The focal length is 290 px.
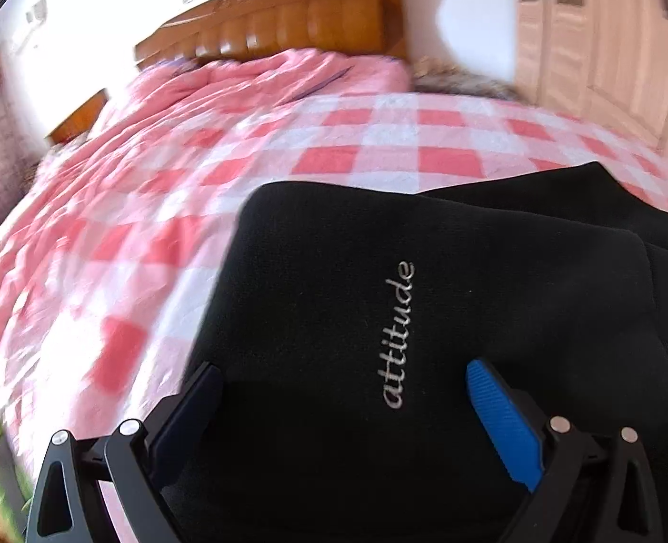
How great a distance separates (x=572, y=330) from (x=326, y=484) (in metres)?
0.108

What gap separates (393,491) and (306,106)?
0.427 metres

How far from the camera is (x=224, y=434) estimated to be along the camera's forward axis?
88mm

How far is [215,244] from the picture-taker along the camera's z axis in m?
0.204

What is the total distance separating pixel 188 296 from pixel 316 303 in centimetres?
11.3

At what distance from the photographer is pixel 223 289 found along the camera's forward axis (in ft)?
0.390

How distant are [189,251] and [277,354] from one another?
14.5cm

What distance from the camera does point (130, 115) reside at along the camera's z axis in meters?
0.791

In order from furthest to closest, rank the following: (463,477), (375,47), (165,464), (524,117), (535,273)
(375,47)
(524,117)
(535,273)
(463,477)
(165,464)

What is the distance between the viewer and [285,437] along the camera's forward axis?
0.088 meters

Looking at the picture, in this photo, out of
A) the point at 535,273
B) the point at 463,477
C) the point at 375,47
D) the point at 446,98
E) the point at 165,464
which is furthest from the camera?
the point at 375,47

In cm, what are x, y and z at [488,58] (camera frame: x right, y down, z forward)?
(83.6, -120.1, 113.8)

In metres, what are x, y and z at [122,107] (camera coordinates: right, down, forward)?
(-1.009, -0.788, 0.955)

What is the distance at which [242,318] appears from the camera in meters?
0.109

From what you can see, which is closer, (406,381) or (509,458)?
(509,458)

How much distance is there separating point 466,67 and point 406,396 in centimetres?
178.3

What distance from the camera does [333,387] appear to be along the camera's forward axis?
0.313ft

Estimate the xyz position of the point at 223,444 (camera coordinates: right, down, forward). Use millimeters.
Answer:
(-40, 61, 86)

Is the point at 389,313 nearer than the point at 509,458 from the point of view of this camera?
No

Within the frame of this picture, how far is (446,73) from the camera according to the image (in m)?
1.226

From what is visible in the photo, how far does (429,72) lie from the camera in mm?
1228

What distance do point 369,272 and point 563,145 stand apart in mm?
317
